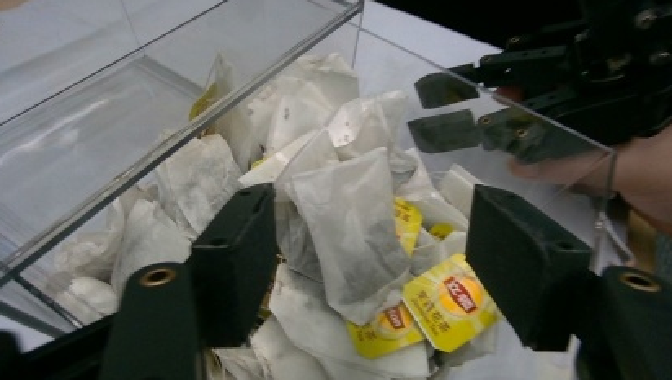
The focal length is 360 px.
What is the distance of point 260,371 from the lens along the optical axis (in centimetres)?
11.7

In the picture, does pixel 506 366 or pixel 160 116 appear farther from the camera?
pixel 160 116

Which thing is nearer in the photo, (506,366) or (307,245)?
(307,245)

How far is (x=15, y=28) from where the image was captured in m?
0.287

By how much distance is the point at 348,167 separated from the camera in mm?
127

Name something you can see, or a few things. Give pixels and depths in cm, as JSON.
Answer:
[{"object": "tea bag", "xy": [351, 230], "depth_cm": 12.7}]

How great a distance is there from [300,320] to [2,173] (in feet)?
0.701

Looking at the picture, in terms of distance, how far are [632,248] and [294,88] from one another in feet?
0.813

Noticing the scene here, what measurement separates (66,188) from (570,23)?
0.319 m

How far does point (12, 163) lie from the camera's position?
0.215 meters

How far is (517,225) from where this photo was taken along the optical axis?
0.249ft

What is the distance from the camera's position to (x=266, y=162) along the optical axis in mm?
141

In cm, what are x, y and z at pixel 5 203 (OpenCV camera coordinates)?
(-18.7, 0.7, 20.0)

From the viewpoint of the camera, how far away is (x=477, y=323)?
0.127 m

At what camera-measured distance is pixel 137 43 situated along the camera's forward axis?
0.293 m

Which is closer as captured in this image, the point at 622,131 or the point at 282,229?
the point at 282,229

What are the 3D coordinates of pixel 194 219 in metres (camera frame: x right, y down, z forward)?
(-0.053, 0.011, 0.134)

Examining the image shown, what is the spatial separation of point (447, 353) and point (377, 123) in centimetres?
9.2
